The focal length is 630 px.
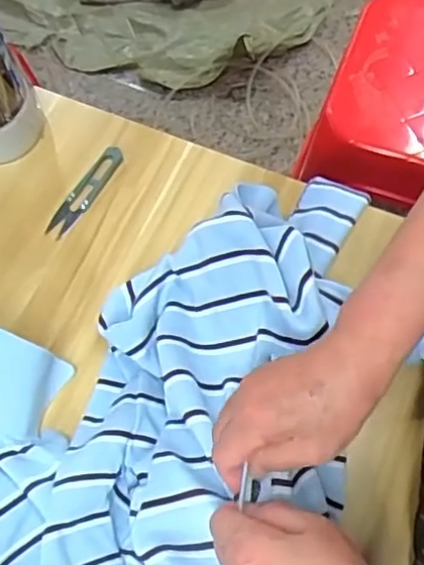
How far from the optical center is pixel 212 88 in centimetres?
153.4

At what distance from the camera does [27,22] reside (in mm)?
1665

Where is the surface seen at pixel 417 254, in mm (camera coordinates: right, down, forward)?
(106, -14, 322)

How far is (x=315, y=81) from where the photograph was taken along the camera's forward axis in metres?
1.576

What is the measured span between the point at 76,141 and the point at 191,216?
0.142 metres

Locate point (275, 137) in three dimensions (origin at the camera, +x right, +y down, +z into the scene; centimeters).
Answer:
(14.8, -33.9, 147.7)

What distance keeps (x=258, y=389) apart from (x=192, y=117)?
1.265 metres

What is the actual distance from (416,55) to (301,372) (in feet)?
2.490

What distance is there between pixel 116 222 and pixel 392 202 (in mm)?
476

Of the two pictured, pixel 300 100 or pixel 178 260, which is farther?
pixel 300 100

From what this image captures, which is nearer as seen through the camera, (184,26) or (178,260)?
(178,260)

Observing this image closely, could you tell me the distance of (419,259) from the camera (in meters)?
0.322

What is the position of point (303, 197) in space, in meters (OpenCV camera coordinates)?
(0.084, -0.078, 0.576)

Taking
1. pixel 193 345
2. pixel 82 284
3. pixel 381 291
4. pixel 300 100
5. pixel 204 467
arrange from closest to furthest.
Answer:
pixel 381 291 → pixel 204 467 → pixel 193 345 → pixel 82 284 → pixel 300 100

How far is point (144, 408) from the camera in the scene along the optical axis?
484mm

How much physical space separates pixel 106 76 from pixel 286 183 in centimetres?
113.0

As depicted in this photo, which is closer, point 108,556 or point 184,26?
point 108,556

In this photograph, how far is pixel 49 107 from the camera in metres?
0.630

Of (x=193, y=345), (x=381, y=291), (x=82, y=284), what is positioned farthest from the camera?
(x=82, y=284)

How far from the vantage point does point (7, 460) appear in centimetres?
47.7

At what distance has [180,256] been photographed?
1.645 ft

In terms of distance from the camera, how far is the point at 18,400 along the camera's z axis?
0.488m

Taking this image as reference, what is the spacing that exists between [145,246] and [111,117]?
144 millimetres
